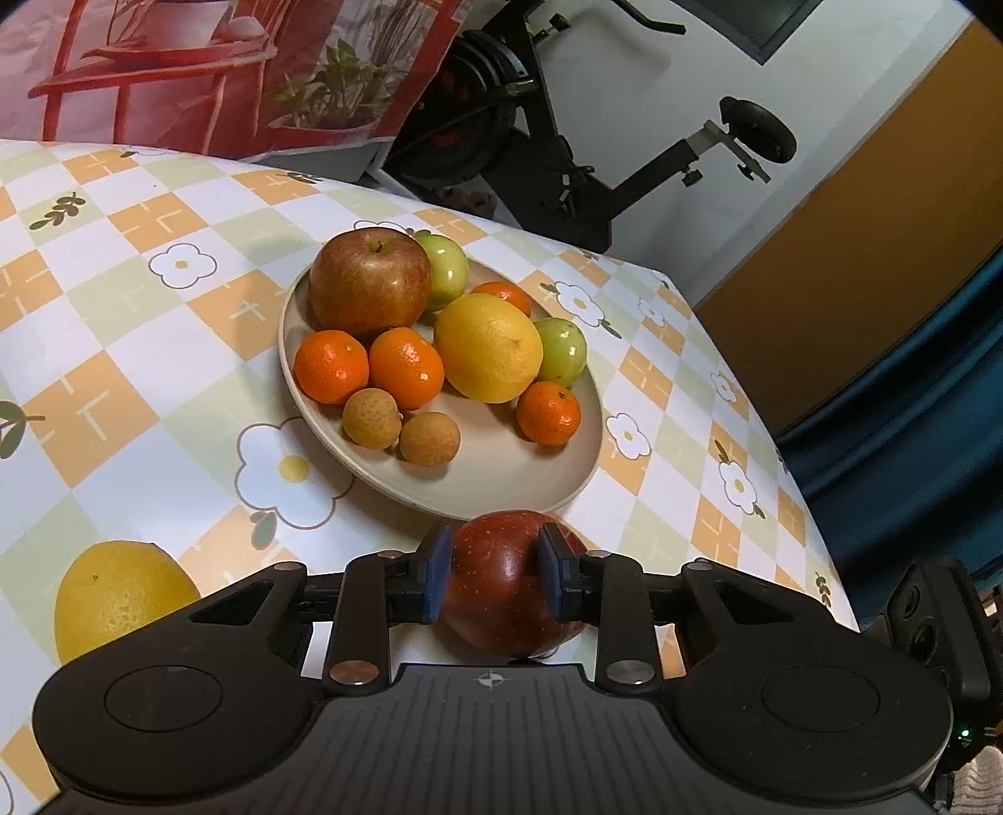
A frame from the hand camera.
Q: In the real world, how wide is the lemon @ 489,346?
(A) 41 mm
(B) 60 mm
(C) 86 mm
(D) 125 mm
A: B
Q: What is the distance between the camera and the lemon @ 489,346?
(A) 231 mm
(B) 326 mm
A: A
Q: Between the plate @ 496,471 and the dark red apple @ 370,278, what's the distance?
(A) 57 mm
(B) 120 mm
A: B
